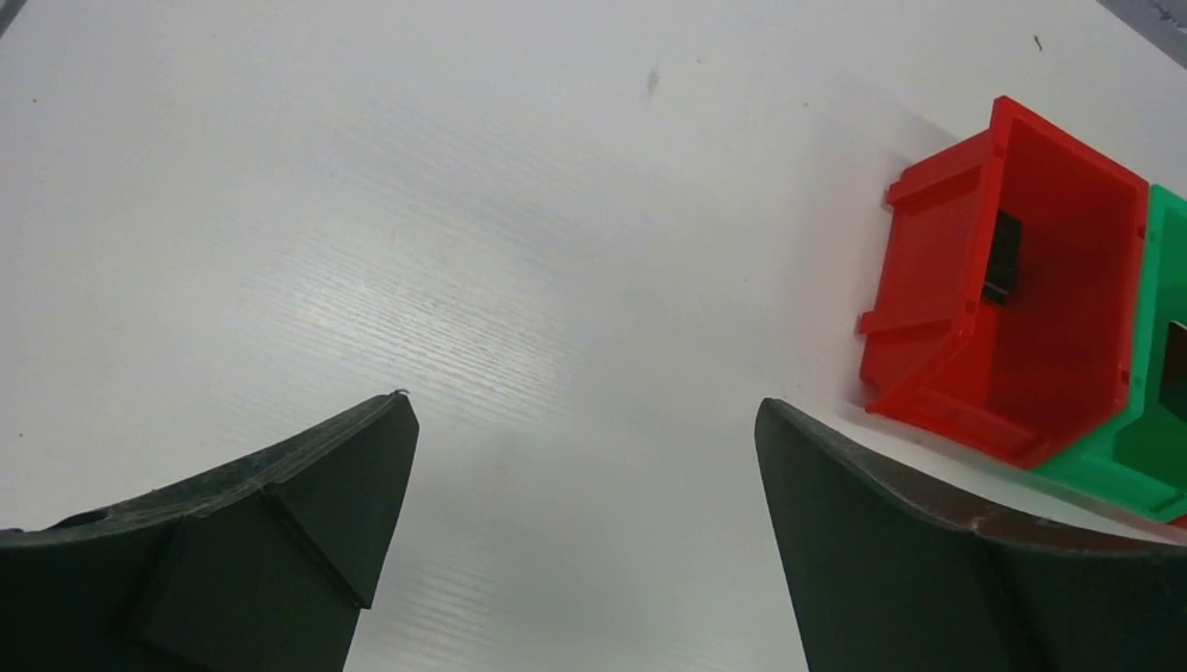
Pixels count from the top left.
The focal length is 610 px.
The object referred to as the red bin at 995,328 is roughly 0.185 m long.
